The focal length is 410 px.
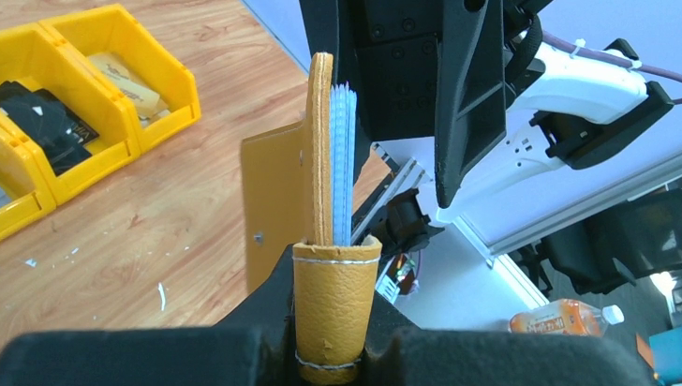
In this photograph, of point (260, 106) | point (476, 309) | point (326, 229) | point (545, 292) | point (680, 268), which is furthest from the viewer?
point (545, 292)

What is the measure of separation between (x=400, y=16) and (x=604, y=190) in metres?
0.79

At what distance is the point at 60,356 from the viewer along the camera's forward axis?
3.2 centimetres

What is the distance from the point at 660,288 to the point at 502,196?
4625 mm

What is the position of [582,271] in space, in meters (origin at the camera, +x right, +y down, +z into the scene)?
(1.311, 0.427, 2.212)

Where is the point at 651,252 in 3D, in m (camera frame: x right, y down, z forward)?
(1.705, 0.328, 2.242)

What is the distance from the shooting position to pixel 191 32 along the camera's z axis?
2.379 ft

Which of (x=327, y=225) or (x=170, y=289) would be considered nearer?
(x=327, y=225)

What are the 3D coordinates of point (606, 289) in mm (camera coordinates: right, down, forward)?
(1450, 526, 2218)

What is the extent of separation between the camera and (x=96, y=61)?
560 mm

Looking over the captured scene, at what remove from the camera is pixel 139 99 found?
1.853ft

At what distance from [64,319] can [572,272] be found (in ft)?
7.85

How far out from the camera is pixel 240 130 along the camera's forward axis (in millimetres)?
678

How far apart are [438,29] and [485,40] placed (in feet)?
0.07

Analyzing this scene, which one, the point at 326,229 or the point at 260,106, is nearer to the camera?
the point at 326,229

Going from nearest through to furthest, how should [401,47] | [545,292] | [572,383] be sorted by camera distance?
1. [572,383]
2. [401,47]
3. [545,292]

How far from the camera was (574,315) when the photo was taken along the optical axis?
74.8cm

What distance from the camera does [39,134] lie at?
0.45 metres

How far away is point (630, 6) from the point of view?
65.8cm

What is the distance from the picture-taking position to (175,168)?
1.858 feet

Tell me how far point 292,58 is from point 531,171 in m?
0.62

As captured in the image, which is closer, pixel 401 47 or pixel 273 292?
pixel 273 292

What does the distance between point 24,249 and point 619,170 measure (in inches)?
36.87
